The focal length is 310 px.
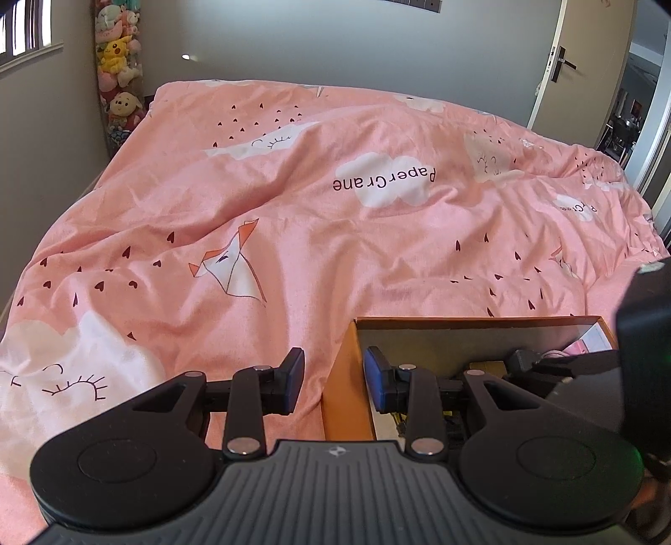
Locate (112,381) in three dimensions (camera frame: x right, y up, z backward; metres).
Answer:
(-0.165, -0.075, -0.179)

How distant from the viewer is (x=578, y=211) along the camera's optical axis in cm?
57.9

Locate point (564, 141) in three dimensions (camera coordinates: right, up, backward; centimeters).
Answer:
(159.3, 96.8, -159.8)

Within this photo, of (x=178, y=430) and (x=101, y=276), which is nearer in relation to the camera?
(x=178, y=430)

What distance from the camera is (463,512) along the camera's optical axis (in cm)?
4.1

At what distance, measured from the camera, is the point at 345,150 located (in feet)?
1.615

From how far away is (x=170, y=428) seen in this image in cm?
6.0

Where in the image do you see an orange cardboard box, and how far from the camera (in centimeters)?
(344,377), 19.3 centimeters

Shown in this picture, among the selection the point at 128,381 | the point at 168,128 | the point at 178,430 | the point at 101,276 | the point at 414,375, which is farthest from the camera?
the point at 168,128

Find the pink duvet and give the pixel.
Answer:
(336, 210)

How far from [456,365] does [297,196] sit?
12.94 inches

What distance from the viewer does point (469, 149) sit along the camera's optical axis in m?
0.608

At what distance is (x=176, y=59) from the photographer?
48.63 inches

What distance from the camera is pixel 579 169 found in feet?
2.634

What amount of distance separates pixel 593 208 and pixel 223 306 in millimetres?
870

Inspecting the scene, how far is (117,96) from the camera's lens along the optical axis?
3.757 feet

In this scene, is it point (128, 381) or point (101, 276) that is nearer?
point (128, 381)

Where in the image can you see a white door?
(575, 63)

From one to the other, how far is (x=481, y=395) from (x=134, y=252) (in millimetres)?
377

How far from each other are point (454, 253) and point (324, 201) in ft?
0.668
